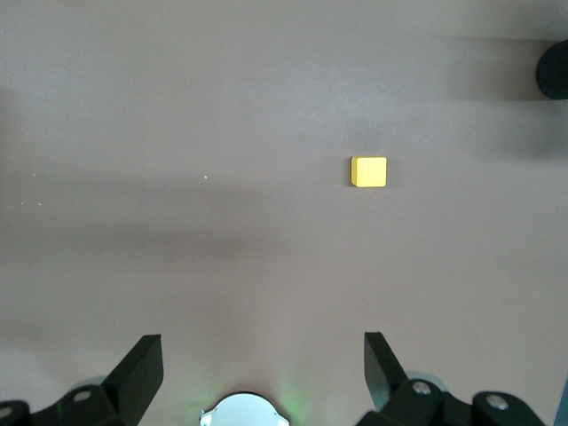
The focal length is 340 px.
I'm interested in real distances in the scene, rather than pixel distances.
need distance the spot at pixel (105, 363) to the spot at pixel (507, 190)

Estimated: 86.9 cm.

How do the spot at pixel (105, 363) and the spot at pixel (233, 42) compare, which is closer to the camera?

The closer one is the spot at pixel (233, 42).

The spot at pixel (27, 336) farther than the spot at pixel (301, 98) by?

Estimated 10.0 cm.

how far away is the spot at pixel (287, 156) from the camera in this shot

62.0 cm from the camera.

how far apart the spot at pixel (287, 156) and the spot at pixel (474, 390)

About 63.1 cm, straight-line.

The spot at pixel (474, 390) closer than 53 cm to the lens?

No

